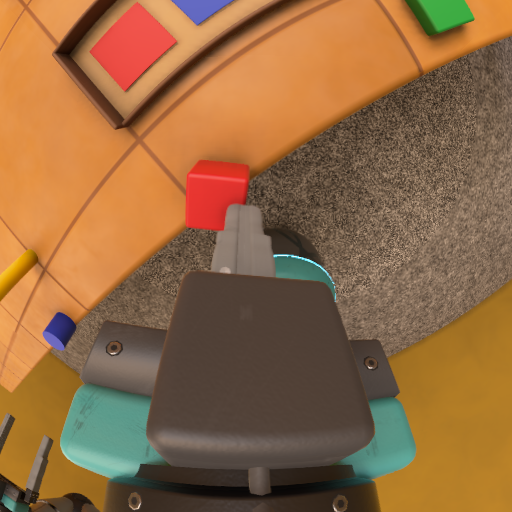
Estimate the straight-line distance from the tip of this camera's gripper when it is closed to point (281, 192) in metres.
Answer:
0.830

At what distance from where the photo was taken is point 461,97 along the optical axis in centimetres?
67.4

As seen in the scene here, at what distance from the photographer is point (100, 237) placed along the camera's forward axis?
0.222m

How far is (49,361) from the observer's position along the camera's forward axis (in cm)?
168.5

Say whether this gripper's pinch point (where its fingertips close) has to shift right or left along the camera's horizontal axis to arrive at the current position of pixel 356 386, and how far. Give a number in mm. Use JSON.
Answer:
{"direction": "right", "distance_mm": 23}

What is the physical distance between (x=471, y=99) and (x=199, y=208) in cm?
125.9

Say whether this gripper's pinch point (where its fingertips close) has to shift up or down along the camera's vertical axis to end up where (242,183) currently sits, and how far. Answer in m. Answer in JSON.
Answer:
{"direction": "up", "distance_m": 0.019}

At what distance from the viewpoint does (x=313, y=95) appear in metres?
0.156

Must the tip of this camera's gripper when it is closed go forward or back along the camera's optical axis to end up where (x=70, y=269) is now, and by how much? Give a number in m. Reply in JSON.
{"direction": "forward", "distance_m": 0.079}

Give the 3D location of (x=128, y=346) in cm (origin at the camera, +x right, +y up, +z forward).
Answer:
(-3.2, -2.2, 5.5)

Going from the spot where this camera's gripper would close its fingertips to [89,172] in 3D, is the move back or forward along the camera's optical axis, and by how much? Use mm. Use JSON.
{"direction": "forward", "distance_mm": 20}

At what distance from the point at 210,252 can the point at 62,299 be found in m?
0.844

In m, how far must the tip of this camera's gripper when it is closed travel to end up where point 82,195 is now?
0.162

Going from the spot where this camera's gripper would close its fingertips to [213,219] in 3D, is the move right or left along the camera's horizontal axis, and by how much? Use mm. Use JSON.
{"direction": "left", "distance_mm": 20}

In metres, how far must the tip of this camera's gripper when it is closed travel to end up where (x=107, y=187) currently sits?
0.131

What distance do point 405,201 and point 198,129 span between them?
1.047 m

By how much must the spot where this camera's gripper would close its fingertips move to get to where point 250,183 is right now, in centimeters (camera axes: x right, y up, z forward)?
(-1.3, 24.9, 77.7)

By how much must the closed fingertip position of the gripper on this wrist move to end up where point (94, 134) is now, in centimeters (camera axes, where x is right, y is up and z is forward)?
(-12.8, 7.7, 0.2)

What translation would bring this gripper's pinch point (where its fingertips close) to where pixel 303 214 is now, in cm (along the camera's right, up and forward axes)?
(19.9, 14.1, 84.0)

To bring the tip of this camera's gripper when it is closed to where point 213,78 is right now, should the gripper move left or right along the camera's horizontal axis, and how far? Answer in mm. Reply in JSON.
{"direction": "left", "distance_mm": 22}
